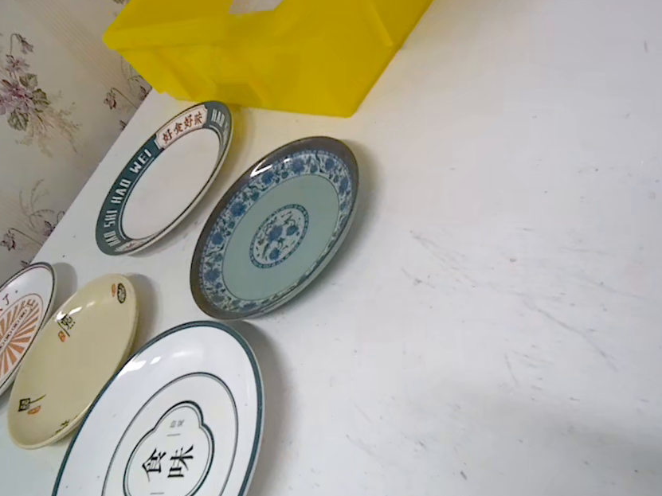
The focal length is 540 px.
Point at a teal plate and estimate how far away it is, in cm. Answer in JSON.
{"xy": [280, 222], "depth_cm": 40.6}
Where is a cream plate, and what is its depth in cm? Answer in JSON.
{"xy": [83, 345], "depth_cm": 47.8}
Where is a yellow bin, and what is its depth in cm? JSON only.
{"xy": [301, 56], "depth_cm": 38.2}
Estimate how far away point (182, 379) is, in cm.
37.4
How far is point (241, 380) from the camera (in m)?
0.329
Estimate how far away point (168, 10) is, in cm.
63.4
